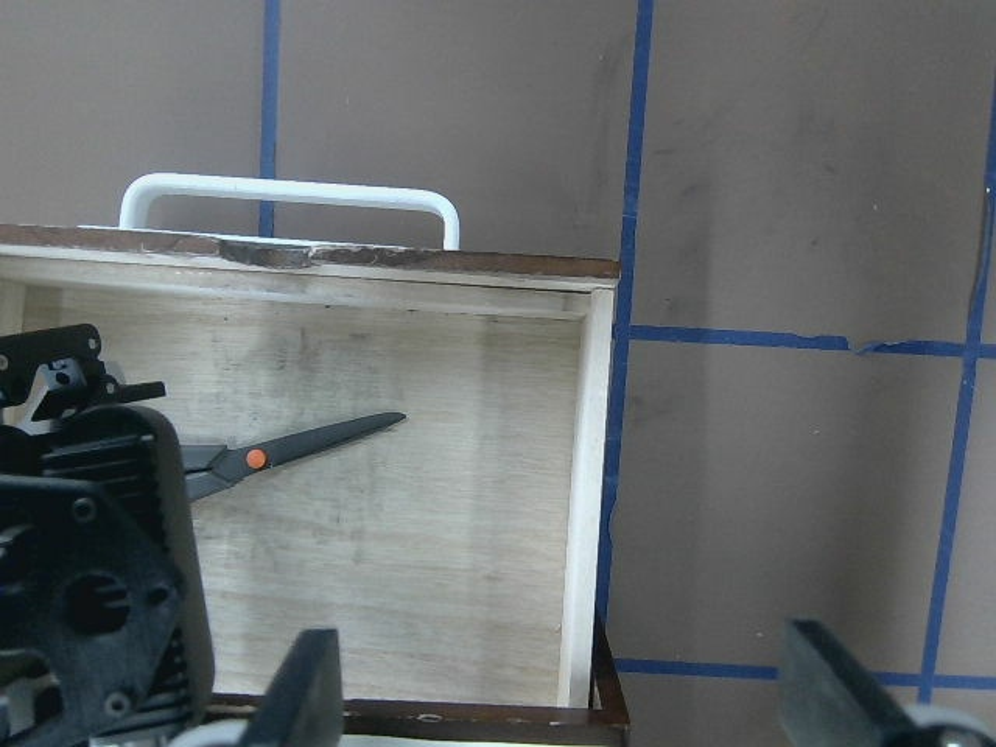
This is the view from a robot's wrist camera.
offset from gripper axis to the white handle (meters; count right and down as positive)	[-0.184, -0.131]
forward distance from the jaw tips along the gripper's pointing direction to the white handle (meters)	0.200
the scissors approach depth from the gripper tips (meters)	0.207
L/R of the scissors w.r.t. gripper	left
